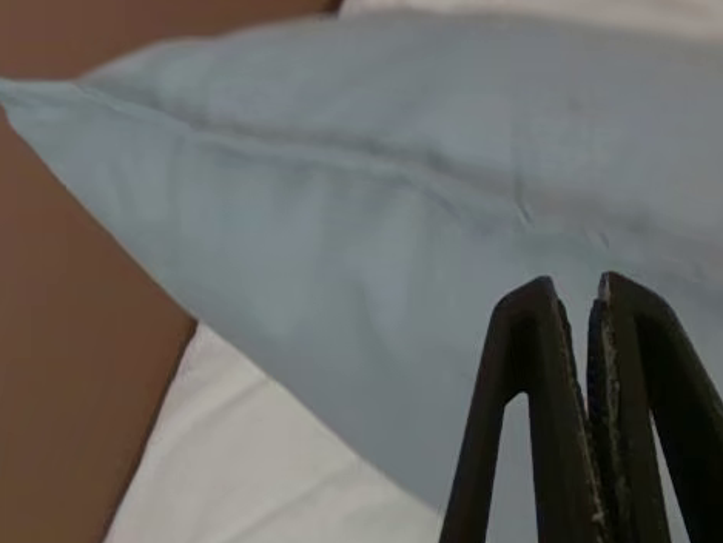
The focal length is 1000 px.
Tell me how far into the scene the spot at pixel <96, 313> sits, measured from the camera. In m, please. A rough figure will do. About 1.63m.
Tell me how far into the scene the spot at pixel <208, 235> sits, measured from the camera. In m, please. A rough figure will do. About 0.38m.
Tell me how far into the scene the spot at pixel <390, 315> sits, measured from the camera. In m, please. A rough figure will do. About 0.32m.
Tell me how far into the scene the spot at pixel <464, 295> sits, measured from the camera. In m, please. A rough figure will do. About 0.30m.
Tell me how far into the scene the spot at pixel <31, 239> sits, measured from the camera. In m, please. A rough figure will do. About 1.55m.
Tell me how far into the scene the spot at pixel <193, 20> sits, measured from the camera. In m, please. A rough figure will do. About 1.72m.
